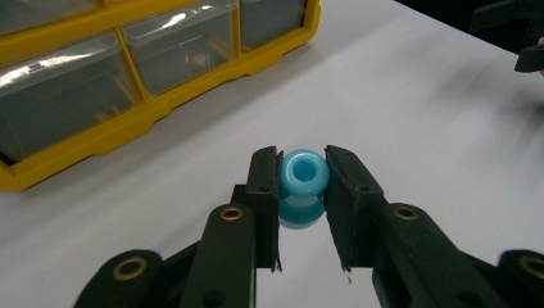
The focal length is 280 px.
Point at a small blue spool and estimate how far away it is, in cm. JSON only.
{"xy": [304, 173], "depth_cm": 9.8}
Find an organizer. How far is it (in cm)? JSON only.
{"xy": [108, 60], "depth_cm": 23.0}
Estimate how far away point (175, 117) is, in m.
0.30
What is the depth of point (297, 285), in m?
0.21
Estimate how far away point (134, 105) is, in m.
0.27
